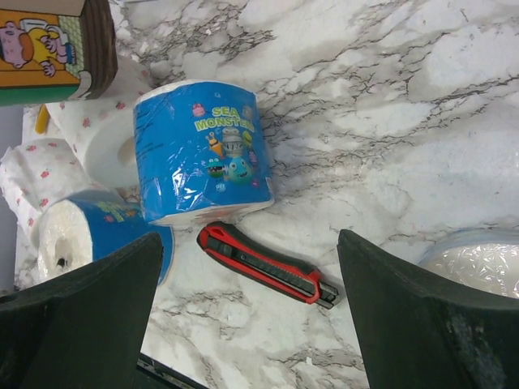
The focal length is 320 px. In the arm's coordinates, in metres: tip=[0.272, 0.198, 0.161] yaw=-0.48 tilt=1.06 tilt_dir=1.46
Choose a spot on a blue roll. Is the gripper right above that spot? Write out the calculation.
Blue roll: at (200, 147)
Where the gripper would land: (346, 229)
Offset right in the image ≈ -0.075 m
Offset up in the image ≈ 0.061 m
Image right, in the arm's axes = (cos(yaw), sin(yaw)) = (cos(-0.48), sin(-0.48)) = (0.887, -0.462)
Image up, in the arm's axes = (-sin(yaw), cos(yaw)) = (0.462, 0.887)
Move = offset right × image right + offset up × image up = -0.075 × (0.887, -0.462) + 0.061 × (0.462, 0.887) = (-0.038, 0.089) m
Target = tip + move = (0.272, 0.198) + (-0.038, 0.089) = (0.234, 0.287) m
Length of the move = √((-0.038)² + 0.089²) = 0.097 m
Lined up (within 0.02 m)? 0.097 ≥ 0.02, so no
